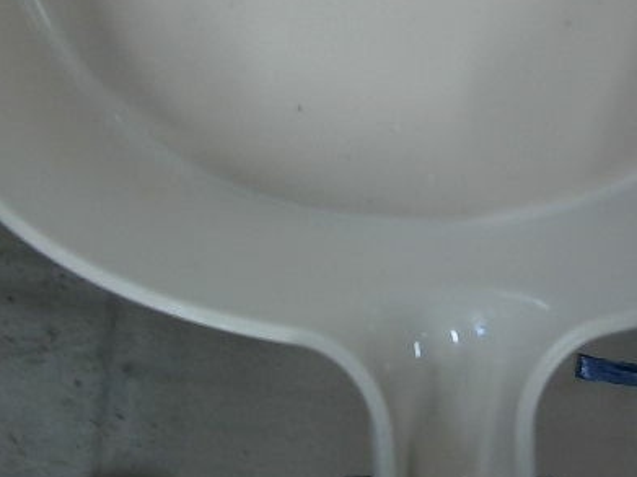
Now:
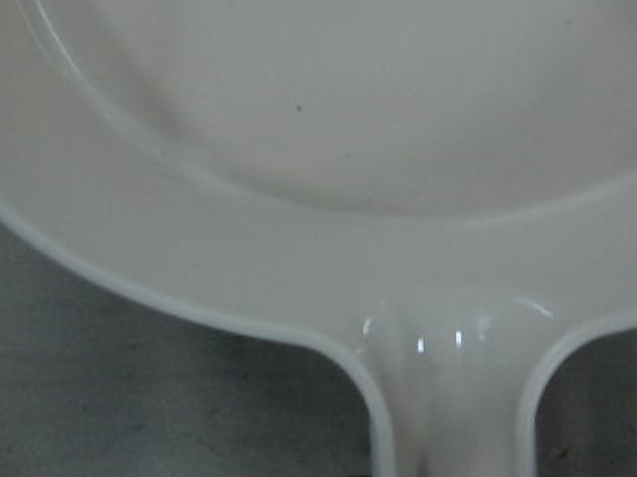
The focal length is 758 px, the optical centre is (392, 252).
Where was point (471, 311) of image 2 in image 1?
moved
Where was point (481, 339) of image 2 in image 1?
moved
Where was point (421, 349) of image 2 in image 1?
moved
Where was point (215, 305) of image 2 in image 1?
moved
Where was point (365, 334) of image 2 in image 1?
moved
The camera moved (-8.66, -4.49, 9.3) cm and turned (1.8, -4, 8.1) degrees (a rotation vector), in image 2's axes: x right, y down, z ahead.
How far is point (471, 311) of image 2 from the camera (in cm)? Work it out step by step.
In image 1: it moved, so can't triangulate
Depth by eye ≈ 15.0 cm
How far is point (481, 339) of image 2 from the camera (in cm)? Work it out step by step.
In image 1: it moved, so can't triangulate
Depth by eye ≈ 14.6 cm
